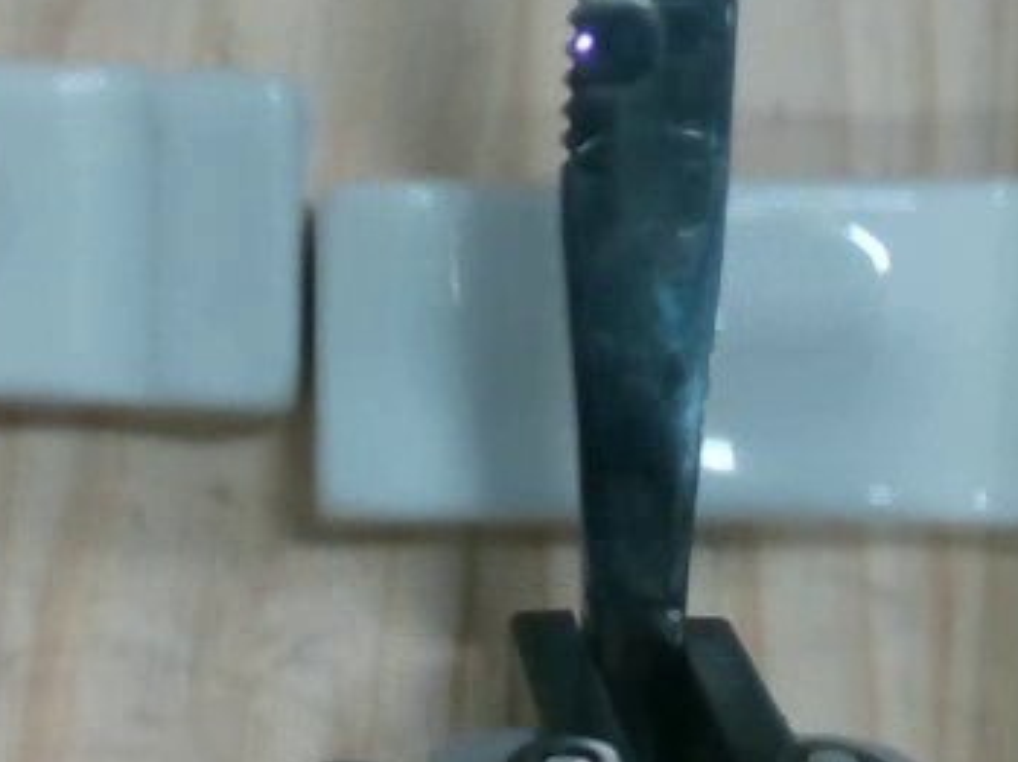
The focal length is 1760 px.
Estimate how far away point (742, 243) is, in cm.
23.0
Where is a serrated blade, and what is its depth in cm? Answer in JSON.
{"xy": [654, 18], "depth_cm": 16.8}
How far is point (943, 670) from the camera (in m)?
0.246
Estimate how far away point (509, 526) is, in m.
0.249
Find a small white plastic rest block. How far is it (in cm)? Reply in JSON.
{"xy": [77, 232], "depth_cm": 23.5}
